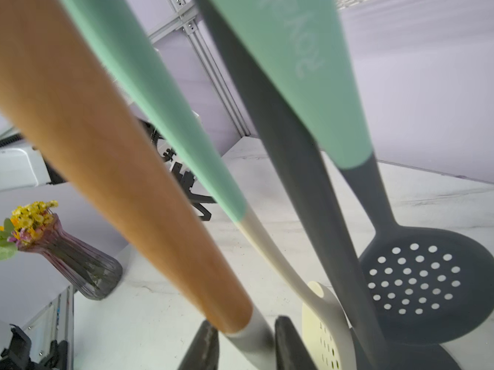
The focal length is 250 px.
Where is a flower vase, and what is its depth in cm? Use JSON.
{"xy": [89, 268], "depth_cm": 61.3}
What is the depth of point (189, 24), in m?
0.72
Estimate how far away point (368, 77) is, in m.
0.44
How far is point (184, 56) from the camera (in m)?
0.76
